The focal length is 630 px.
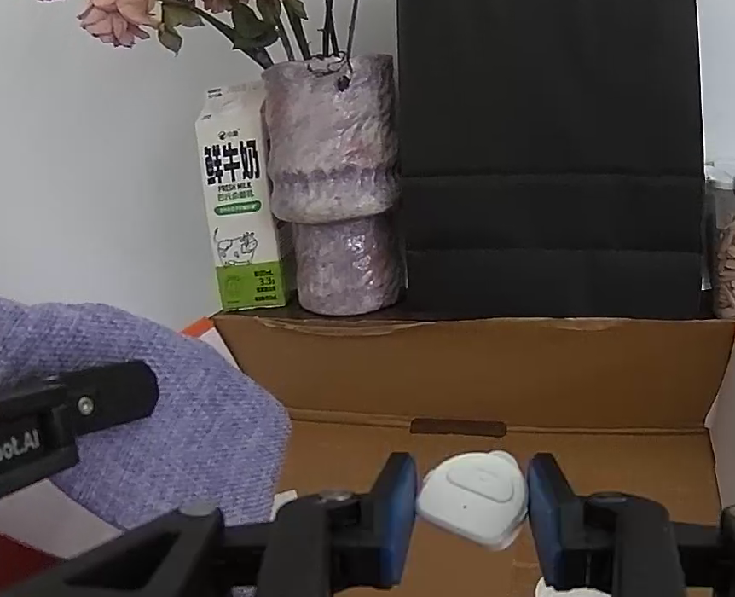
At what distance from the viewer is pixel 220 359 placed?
233mm

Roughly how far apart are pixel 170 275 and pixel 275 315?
0.846 ft

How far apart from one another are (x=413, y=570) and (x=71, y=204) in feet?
2.666

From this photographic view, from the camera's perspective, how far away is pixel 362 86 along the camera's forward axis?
21.52 inches

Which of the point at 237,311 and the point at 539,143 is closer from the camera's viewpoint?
the point at 539,143

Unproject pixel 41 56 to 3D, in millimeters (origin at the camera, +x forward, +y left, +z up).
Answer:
(823, 508, 361)

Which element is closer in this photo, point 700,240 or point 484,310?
point 700,240

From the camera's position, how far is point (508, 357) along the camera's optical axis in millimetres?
351

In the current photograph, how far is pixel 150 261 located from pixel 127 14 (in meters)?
0.411

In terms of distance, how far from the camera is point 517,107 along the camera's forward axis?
19.43 inches

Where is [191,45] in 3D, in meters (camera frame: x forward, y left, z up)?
(0.717, 0.225, 0.307)

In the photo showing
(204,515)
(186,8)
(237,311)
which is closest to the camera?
(204,515)

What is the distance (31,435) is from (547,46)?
46.5 cm

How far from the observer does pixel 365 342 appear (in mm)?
382

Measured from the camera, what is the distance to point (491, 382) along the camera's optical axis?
36.1cm

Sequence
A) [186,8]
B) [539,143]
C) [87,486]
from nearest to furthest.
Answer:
[87,486]
[539,143]
[186,8]

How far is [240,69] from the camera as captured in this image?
70.0 centimetres

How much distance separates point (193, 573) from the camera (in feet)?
0.247

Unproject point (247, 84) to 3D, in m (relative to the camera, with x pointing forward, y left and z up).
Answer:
(0.634, 0.131, 0.223)

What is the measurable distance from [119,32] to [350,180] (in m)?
0.253

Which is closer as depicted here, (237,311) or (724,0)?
(724,0)

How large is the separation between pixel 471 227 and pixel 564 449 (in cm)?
24.7

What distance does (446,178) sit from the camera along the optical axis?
53.2cm
